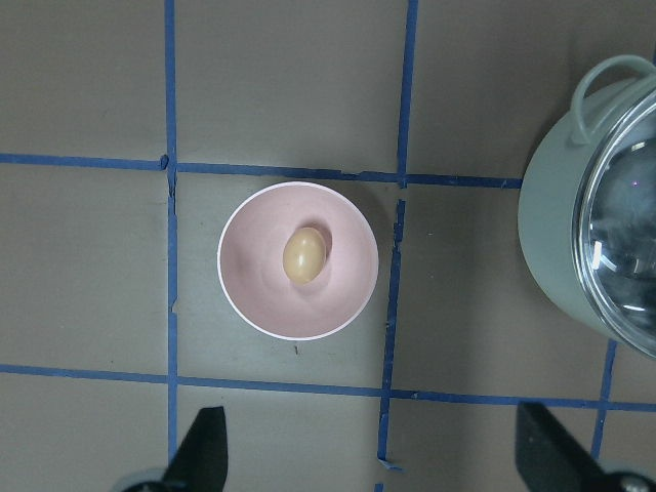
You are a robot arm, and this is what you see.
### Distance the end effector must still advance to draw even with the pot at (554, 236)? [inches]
Approximately 9.5 inches

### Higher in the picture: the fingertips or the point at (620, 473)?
The fingertips

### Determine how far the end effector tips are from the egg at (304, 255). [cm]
Approximately 31.4 centimetres

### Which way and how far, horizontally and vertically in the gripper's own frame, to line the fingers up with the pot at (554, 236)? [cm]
Right: 17.4 centimetres, up: 4.2 centimetres

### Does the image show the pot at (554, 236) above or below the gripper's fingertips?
Above

